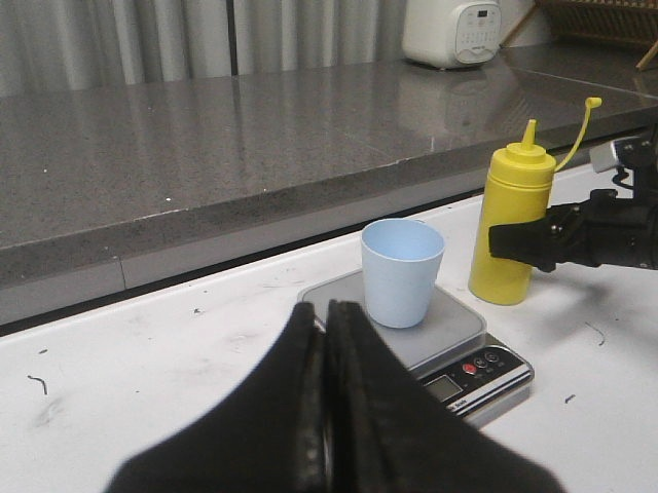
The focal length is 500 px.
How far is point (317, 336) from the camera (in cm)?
10.9
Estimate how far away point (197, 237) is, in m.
0.585
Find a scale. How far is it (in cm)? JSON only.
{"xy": [467, 369], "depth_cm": 45.0}
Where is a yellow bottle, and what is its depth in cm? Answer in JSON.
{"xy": [521, 169], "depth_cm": 49.4}
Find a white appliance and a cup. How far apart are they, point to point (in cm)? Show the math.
White appliance: at (448, 33), depth ≈ 119.5 cm
Cup: at (401, 249), depth ≈ 48.5 cm
Gap in the image plane ≈ 51.8 cm
Depth gap = 119.5 - 48.5 = 71.0 cm
Total distance = √(gap in the image plane² + depth gap²) = √(51.8² + 71.0²) = 87.9 cm
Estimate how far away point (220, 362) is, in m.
0.484
